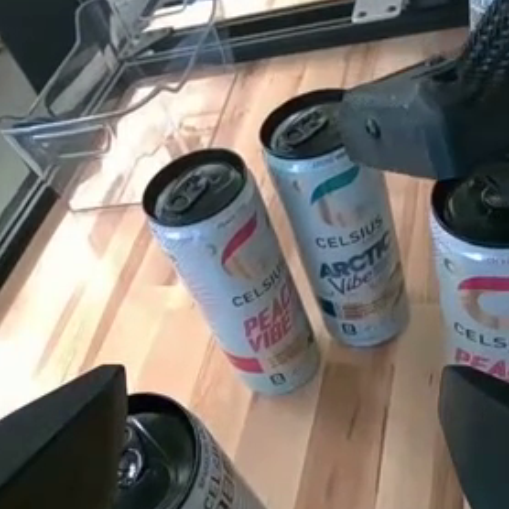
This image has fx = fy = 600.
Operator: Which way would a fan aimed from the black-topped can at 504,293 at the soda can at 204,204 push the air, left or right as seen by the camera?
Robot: left
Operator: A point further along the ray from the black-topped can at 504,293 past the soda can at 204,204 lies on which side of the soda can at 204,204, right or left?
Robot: left
